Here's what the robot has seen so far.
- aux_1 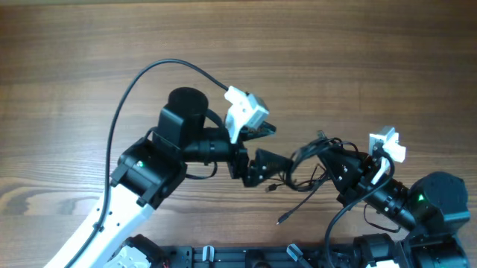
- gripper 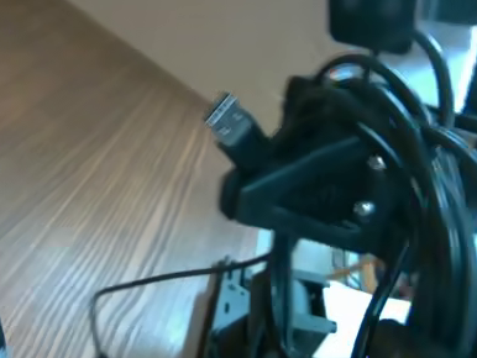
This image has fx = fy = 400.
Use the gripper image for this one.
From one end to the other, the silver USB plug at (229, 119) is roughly 0.030 m.
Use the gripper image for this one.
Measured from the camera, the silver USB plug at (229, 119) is 0.149 m away.
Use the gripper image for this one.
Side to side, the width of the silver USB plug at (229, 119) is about 0.017 m.
